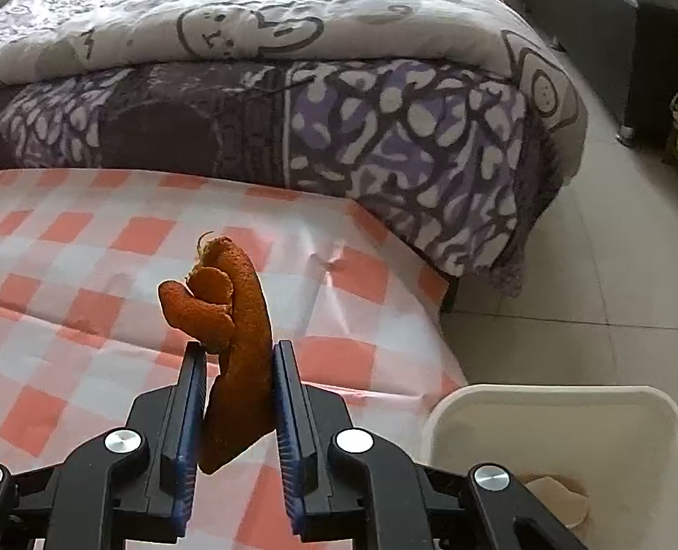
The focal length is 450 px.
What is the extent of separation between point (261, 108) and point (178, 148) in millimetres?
117

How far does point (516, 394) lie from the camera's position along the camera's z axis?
0.964 feet

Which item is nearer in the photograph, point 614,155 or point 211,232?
point 211,232

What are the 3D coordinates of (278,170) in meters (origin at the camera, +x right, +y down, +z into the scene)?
(-0.067, -0.118, 0.496)

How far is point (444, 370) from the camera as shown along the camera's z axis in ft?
1.11

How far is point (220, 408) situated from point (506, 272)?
1.451 feet

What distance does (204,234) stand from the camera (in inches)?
16.71

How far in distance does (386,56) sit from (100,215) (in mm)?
378

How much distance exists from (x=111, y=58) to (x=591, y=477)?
0.79 meters

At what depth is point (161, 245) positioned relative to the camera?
0.42 meters

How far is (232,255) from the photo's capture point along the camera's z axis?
120 millimetres

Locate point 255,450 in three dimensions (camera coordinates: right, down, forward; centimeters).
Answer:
(-5.1, 11.6, 27.8)

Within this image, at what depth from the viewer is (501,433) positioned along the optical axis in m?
0.32

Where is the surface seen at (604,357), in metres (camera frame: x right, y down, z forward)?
(0.408, 0.126, 0.589)

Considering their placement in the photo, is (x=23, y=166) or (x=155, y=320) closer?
(x=155, y=320)

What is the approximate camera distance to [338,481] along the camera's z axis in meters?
0.07

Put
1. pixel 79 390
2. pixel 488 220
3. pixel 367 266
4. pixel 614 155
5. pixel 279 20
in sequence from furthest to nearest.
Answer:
1. pixel 614 155
2. pixel 279 20
3. pixel 488 220
4. pixel 367 266
5. pixel 79 390

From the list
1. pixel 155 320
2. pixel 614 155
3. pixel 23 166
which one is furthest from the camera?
pixel 614 155

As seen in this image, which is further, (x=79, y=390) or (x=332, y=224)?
(x=332, y=224)

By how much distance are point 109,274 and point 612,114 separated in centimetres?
122.4

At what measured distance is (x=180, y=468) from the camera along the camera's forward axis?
70 millimetres

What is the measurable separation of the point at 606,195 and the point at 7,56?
124.0cm

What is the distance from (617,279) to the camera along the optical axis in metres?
0.69
